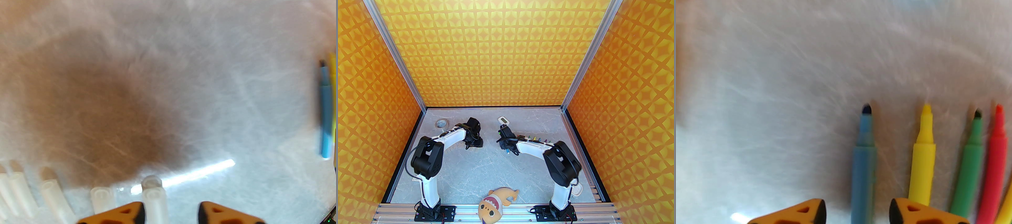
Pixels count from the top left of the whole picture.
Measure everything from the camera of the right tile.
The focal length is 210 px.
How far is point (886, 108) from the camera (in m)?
0.14
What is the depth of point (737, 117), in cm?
13.3
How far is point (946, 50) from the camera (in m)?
0.15
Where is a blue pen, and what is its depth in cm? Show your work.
Position in the image: (864, 169)
Edges: (851, 174), (875, 175)
Size in the image = √((875 − 851)² + (175 − 174)²) = 24 px
True size ≈ 1.4 cm
Distance = focal length × true size / size in the image = 210 × 1.4 / 24 = 12.2 cm
